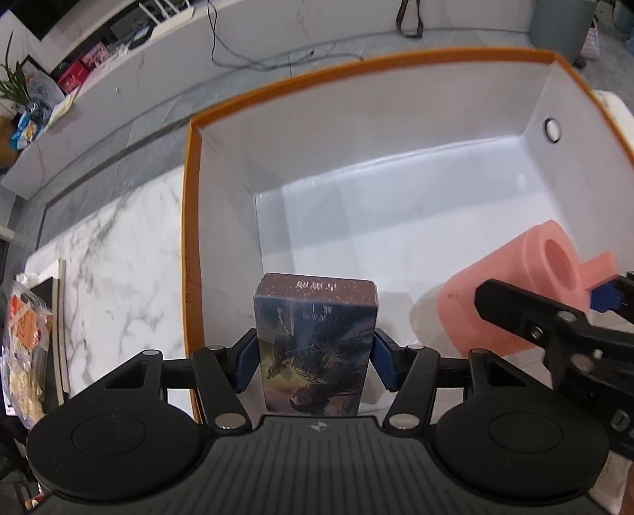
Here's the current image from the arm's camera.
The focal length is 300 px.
<question>Work out how far the point at column 279, row 399 is from the camera's viewpoint.</question>
<answer>Approximately 13.1 centimetres.</answer>
<question>Work out how far the point at column 108, row 100 is from the camera's viewpoint.</question>
<answer>Approximately 91.3 centimetres.</answer>
<question>Work out how far the point at column 496, row 139 is from the camera's viewpoint.</question>
<answer>Approximately 22.4 centimetres.</answer>
<question>Work out how far the dark box at column 315, row 347 is from the camera's viewpoint.</question>
<answer>Approximately 12.0 centimetres.</answer>
<question>Work out how far the bin at column 190, row 222 is from the camera's viewpoint.</question>
<answer>Approximately 15.5 centimetres.</answer>
<question>Work out how far the point at column 111, row 317 is from the camera's viewpoint.</question>
<answer>Approximately 28.1 centimetres.</answer>
